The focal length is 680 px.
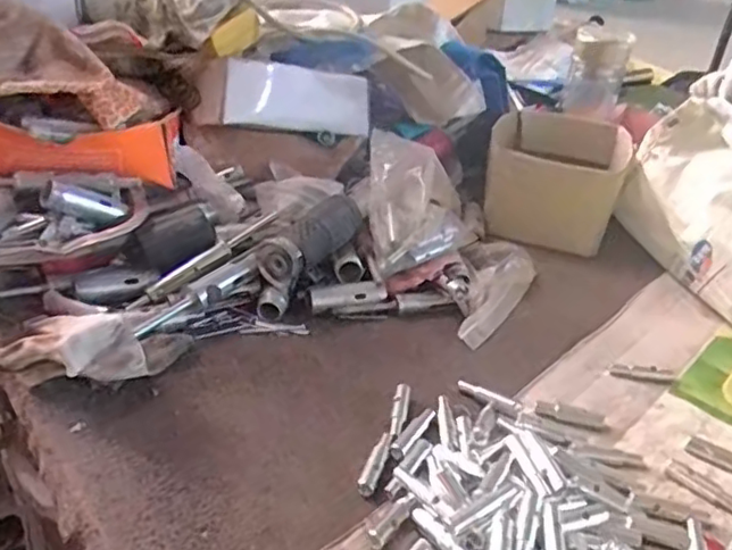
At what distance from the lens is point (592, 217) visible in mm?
729

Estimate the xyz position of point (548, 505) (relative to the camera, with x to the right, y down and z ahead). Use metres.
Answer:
(0.109, 0.138, 0.407)

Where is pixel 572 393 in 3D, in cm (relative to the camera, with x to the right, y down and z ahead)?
(16.3, 9.4, 53.9)

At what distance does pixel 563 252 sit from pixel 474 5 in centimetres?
46.0

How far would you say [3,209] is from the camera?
0.569 m

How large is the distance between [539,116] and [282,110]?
31.3 cm

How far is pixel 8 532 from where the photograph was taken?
0.728 meters

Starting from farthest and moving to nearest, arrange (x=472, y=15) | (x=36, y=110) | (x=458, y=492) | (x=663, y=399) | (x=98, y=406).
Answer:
1. (x=472, y=15)
2. (x=36, y=110)
3. (x=663, y=399)
4. (x=98, y=406)
5. (x=458, y=492)

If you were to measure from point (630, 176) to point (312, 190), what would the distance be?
35.1 cm

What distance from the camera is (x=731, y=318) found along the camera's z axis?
627mm

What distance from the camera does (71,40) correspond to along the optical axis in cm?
58.4

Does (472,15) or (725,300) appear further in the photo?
(472,15)

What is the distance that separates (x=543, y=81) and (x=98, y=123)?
0.714 meters

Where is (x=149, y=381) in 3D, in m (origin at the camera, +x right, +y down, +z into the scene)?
(-0.157, 0.077, 0.494)

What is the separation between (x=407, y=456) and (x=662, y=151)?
16.58 inches

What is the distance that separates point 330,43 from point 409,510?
0.498 metres

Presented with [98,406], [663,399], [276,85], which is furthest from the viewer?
[276,85]

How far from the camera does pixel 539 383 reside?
0.545m

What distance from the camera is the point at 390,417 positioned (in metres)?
0.485

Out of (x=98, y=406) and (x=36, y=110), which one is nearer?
(x=98, y=406)

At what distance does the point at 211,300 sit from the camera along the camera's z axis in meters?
0.566

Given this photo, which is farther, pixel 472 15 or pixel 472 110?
pixel 472 15

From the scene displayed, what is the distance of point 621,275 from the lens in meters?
0.707
